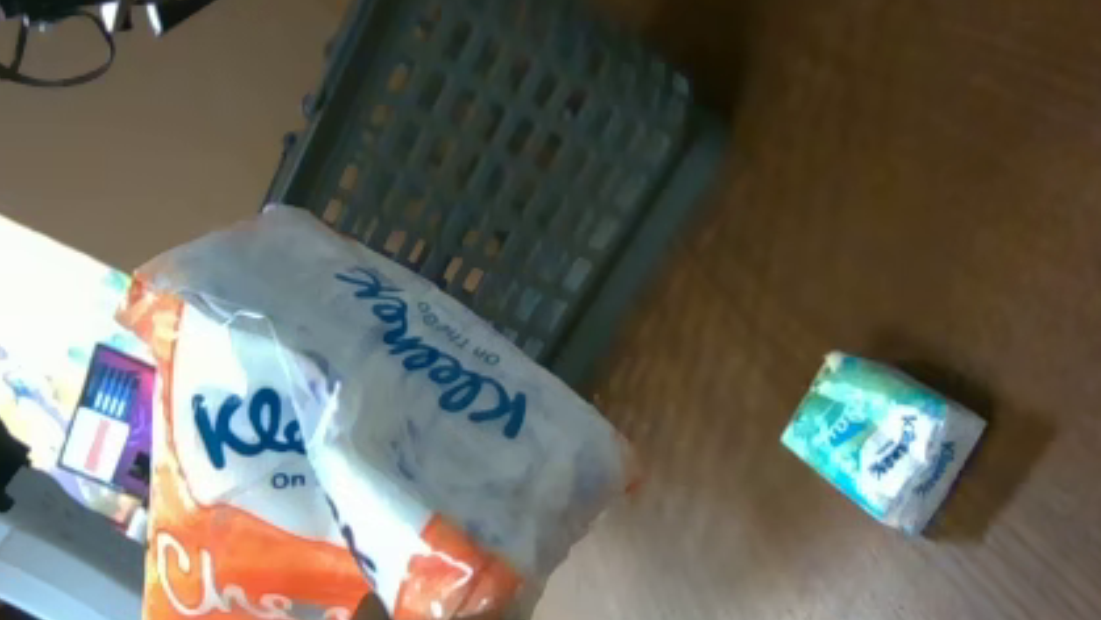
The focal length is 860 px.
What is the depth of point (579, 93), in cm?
58.4
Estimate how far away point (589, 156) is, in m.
0.605
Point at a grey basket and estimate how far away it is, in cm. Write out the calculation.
Location: (503, 153)
Endpoints: (346, 29), (676, 229)
Apparent span = √((676 − 346)² + (229 − 29)²) = 386 px
True span ≈ 28.3 cm
Distance = focal length × true span ÷ apparent span = 860 × 28.3 ÷ 386 = 63.1 cm
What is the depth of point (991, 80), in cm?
40.9
